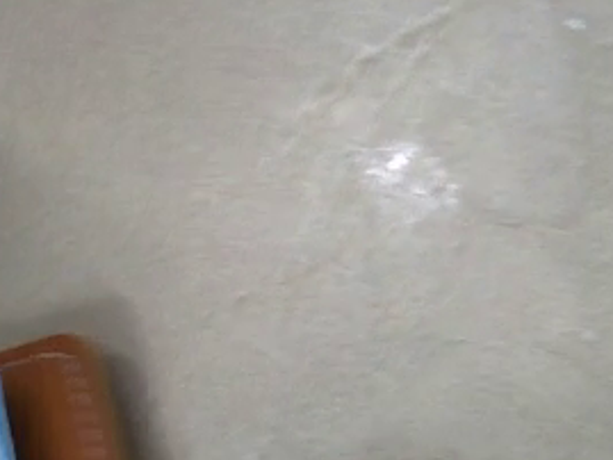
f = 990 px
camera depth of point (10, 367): 16.2 centimeters
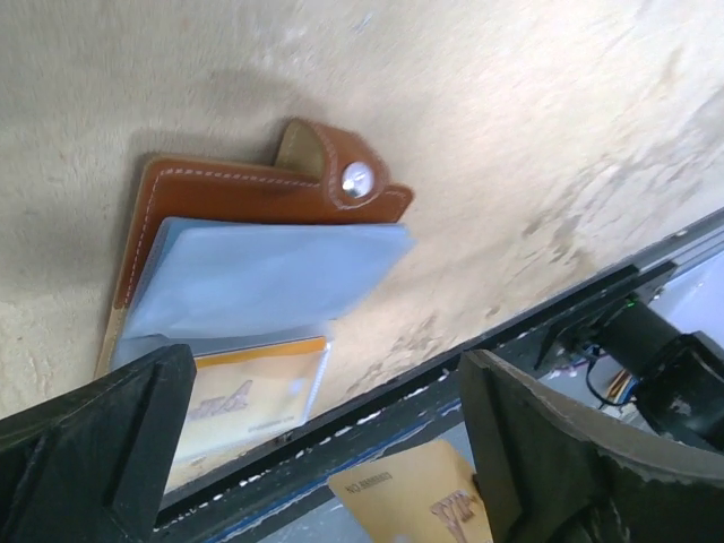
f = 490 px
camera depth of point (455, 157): 21.3 centimeters
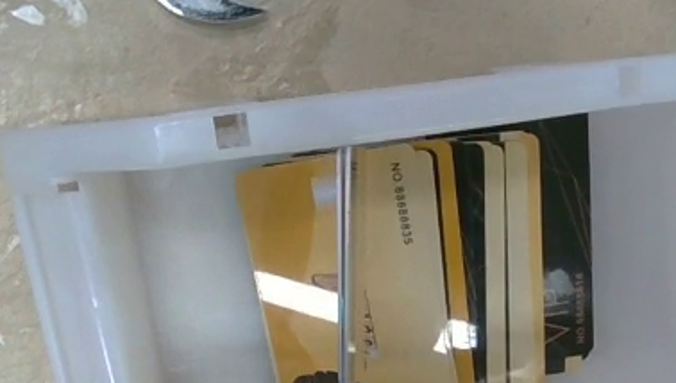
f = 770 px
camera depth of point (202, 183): 23.6 centimeters
